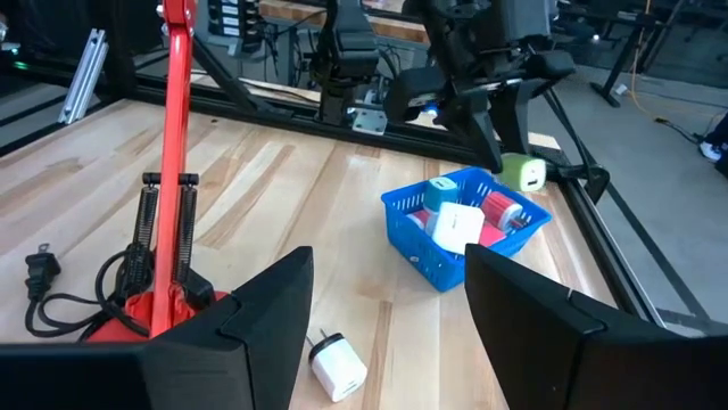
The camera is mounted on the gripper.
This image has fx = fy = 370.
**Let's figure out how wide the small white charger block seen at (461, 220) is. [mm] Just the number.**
39

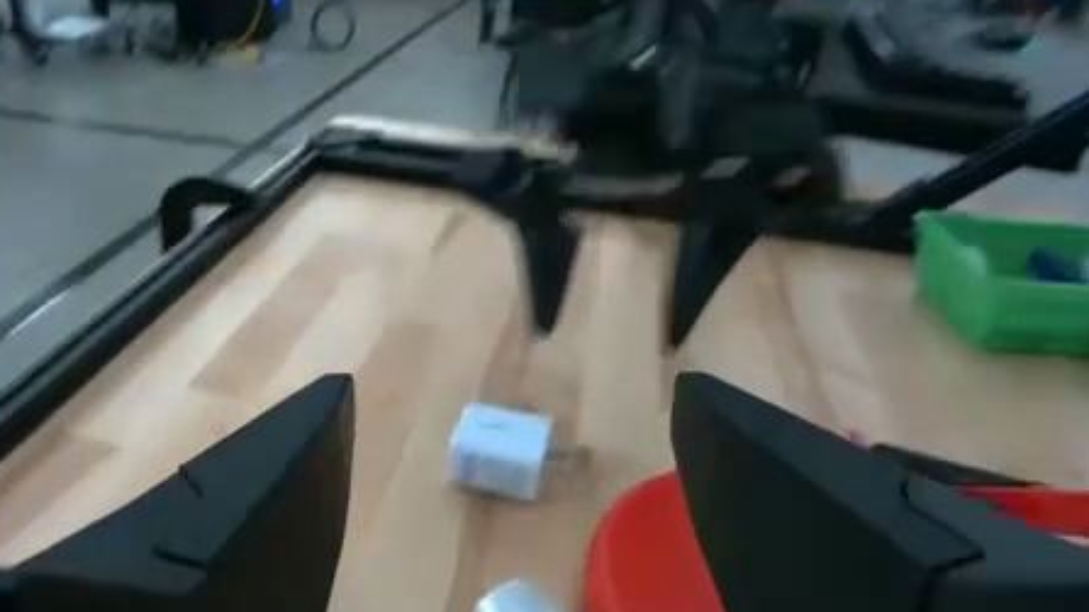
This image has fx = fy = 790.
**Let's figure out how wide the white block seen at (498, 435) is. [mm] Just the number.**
44

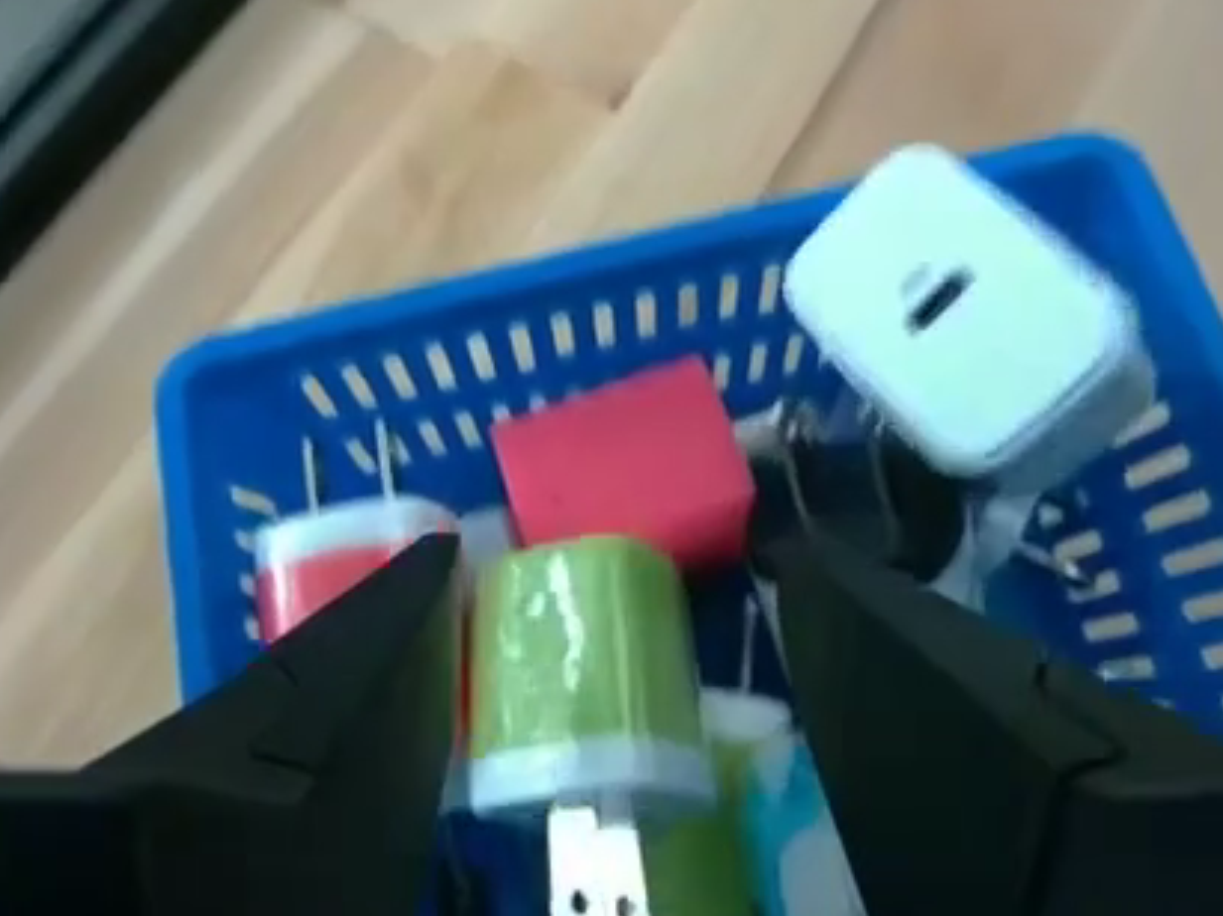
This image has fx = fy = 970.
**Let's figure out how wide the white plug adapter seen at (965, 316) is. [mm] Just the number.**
30

